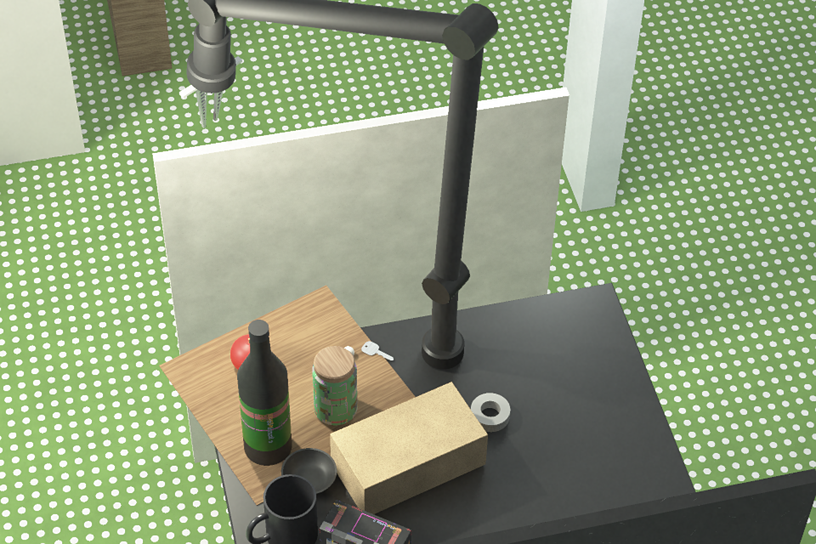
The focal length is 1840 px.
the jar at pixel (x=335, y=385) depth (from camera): 9 feet
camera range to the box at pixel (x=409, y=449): 9 feet
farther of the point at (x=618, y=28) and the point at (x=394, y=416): The point at (x=618, y=28)
